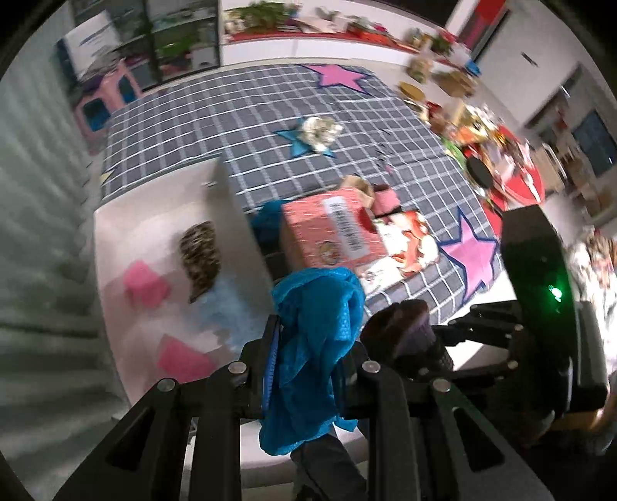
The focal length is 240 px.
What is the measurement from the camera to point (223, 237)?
33.7 cm

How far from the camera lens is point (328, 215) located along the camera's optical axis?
0.682ft

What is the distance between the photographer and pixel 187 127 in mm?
394

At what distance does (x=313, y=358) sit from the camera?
88 mm

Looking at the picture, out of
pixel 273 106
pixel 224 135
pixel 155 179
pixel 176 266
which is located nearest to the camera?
pixel 155 179

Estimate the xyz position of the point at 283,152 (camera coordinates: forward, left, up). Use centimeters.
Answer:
(40.7, 3.6, 20.5)

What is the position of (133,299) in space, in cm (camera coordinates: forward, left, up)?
(28.2, 25.0, -5.5)

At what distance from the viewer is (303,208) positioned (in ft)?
0.680

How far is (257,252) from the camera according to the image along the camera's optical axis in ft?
0.823

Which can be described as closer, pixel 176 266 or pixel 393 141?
pixel 176 266

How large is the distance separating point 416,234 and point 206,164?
1.021 ft

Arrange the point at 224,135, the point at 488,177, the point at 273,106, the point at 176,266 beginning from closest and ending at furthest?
1. the point at 176,266
2. the point at 224,135
3. the point at 273,106
4. the point at 488,177

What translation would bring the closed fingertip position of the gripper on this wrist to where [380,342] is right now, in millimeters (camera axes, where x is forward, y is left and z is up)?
(31, -58, -24)

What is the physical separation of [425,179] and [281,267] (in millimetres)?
371

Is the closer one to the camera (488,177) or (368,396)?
(368,396)

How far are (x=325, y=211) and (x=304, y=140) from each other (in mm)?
272

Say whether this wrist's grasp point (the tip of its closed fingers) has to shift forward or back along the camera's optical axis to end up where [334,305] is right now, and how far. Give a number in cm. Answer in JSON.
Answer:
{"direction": "back", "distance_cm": 4.2}

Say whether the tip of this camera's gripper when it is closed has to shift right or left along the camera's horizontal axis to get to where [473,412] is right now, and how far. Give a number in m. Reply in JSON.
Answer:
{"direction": "right", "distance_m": 0.053}

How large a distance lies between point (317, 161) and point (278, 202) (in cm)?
18.2

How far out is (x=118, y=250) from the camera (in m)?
0.281

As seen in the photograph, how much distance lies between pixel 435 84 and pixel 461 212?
2510mm

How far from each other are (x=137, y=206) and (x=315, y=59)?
194.2 centimetres

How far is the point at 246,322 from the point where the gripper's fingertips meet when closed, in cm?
15.6

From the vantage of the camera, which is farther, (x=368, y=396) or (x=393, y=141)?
(x=393, y=141)

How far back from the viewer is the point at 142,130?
0.377 metres

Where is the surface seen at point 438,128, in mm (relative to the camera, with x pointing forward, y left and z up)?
(670, -503, 500)

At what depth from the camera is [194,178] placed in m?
0.291
